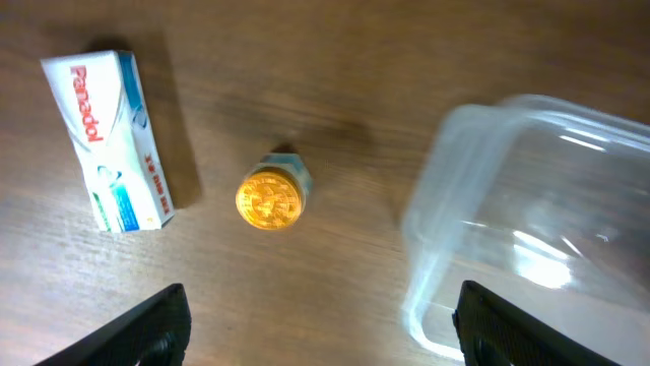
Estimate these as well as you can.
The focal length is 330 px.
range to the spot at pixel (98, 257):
28.4cm
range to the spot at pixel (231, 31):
22.0cm
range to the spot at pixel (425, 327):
28.5cm
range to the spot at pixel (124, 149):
21.9cm
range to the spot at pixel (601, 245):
25.1cm
